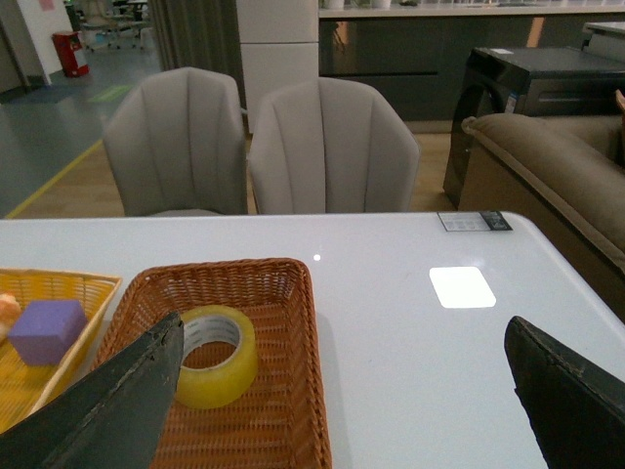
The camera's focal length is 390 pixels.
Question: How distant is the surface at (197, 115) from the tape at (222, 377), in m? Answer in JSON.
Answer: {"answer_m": 1.003}

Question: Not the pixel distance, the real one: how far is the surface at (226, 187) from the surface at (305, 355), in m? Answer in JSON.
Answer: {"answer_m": 0.927}

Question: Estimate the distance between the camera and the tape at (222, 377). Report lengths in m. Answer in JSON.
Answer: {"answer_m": 0.422}

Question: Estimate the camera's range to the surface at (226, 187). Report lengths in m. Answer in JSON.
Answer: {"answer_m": 1.274}

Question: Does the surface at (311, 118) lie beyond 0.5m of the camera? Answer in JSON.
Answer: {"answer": true}

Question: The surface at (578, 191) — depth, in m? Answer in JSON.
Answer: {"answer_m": 1.078}

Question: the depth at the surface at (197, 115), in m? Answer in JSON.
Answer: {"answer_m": 1.225}

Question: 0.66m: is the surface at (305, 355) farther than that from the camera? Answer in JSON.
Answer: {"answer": false}

